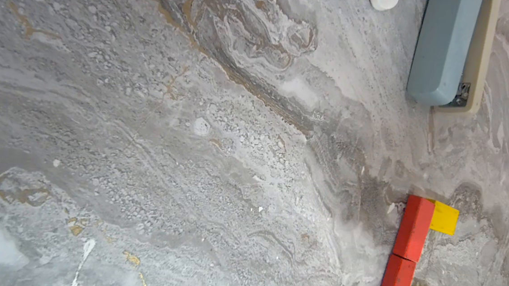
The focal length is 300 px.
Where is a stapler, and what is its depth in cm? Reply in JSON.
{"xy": [460, 19], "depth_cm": 25.7}
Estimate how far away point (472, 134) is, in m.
0.369
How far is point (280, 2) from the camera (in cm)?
19.9
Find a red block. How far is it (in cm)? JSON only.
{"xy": [400, 266], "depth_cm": 29.4}
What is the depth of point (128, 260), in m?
0.169
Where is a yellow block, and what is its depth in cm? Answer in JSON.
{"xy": [445, 216], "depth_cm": 32.7}
